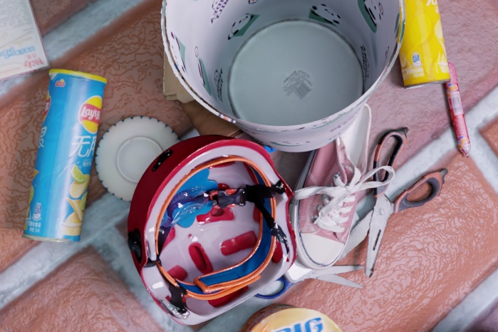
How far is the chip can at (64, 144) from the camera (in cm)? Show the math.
Edges: (79, 71), (50, 240)
Real size across the line of sight ≈ 21.8 cm
Apparent size = √((79 − 50)² + (240 − 71)²) = 171 px
Focal length ≈ 650 px
Distance from the camera = focal length × real size / apparent size = 650 × 21.8 / 171 = 82.9 cm
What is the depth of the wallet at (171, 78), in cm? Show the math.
Edges: (164, 56), (192, 101)
Real size across the line of sight ≈ 6.9 cm
Apparent size = √((192 − 164)² + (101 − 56)²) = 53 px
Distance from the camera = focal length × real size / apparent size = 650 × 6.9 / 53 = 84.6 cm
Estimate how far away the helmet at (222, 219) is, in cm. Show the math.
Edges: (205, 134), (204, 322)
Real size across the line of sight ≈ 23.2 cm
Apparent size = √((205 − 204)² + (322 − 134)²) = 188 px
Distance from the camera = focal length × real size / apparent size = 650 × 23.2 / 188 = 80.2 cm
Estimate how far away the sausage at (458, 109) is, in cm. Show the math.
Edges: (448, 62), (466, 155)
Real size across the line of sight ≈ 14.3 cm
Apparent size = √((466 − 448)² + (155 − 62)²) = 95 px
Distance from the camera = focal length × real size / apparent size = 650 × 14.3 / 95 = 97.8 cm
